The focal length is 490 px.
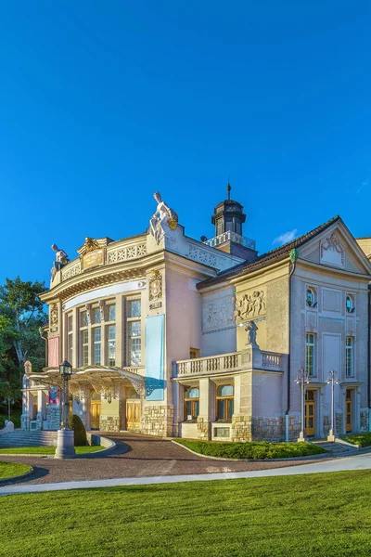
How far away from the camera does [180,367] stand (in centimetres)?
2673

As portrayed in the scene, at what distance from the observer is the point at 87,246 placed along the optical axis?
32.5 meters

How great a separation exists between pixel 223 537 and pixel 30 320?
52.6 m

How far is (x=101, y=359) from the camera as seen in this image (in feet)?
101

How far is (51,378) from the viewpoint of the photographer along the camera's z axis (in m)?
32.9

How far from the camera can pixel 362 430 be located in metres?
25.3

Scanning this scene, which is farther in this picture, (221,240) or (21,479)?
(221,240)

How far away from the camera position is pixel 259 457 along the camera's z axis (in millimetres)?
17500

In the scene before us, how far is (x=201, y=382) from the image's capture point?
25203 millimetres

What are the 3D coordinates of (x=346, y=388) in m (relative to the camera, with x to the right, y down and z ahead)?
(8.32, 5.68, 25.38)

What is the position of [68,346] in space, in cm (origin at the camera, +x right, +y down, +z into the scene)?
(-858, 498, 3588)

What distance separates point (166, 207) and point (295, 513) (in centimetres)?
2141

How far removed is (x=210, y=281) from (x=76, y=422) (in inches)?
425

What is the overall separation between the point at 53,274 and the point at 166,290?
14376 millimetres

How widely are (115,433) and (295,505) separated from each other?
19.3 meters

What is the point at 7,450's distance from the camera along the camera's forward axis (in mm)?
23500

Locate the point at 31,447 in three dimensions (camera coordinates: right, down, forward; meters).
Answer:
(-7.69, 8.47, 24.56)

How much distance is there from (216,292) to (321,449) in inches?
457

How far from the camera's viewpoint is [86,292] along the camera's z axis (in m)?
32.8

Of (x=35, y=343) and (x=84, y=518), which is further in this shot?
(x=35, y=343)

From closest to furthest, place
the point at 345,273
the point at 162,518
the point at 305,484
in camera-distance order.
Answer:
the point at 162,518, the point at 305,484, the point at 345,273

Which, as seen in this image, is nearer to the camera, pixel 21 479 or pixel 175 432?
pixel 21 479

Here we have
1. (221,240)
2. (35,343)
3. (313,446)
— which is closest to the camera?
(313,446)
